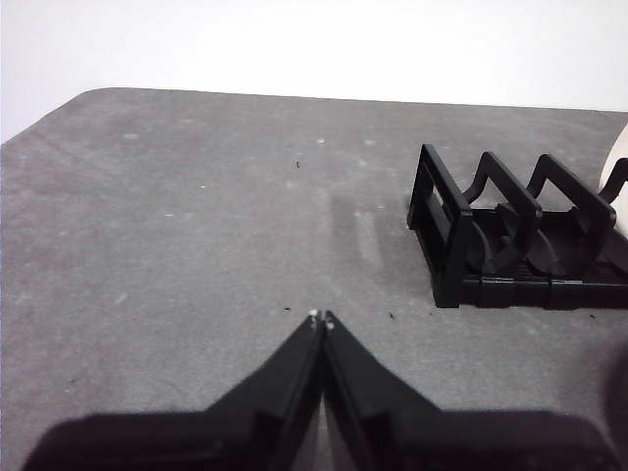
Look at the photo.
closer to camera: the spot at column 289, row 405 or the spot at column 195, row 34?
The spot at column 289, row 405
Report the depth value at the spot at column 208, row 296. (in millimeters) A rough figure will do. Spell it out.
Three hundred eleven millimetres
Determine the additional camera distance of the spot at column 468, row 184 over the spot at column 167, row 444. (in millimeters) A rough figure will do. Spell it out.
Four hundred forty millimetres
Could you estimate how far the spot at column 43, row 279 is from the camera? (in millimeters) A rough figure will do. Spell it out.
Three hundred eighteen millimetres
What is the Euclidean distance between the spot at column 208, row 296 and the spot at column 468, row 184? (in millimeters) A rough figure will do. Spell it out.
Three hundred eighteen millimetres
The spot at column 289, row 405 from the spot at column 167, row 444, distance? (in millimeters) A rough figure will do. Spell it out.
Thirty-one millimetres
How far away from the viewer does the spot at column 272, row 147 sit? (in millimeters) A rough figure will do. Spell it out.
Five hundred forty-seven millimetres
